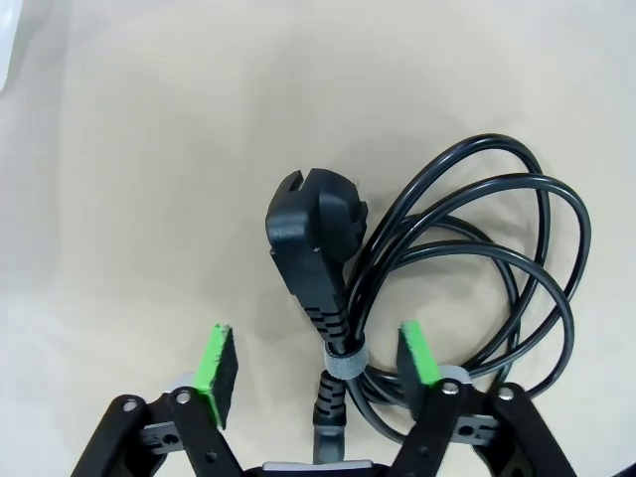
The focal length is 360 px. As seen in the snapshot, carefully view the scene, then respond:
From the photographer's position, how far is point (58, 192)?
14.3 cm

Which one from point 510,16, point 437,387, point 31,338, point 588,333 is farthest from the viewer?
point 588,333

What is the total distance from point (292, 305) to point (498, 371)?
4.89 inches

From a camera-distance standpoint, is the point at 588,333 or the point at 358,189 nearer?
the point at 358,189

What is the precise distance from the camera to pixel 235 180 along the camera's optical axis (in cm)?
14.8

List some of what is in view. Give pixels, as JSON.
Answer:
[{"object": "black coiled plug cord", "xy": [312, 233]}]

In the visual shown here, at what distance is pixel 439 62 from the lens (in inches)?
5.55

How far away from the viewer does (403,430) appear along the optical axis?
0.184m

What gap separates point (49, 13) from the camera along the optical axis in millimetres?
120

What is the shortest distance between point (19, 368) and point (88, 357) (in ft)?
0.222

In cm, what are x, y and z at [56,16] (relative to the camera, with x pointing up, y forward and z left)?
(11.8, 12.1, 13.4)

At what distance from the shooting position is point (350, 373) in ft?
0.479

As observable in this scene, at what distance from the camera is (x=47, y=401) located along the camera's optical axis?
0.558ft

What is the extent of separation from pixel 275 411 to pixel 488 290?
4.99 inches

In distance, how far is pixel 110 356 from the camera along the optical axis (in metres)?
0.164

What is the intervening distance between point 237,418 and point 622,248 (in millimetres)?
254

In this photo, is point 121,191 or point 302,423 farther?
point 302,423

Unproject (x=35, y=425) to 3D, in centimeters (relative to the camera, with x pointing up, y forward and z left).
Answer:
(-12.8, 17.5, 20.0)
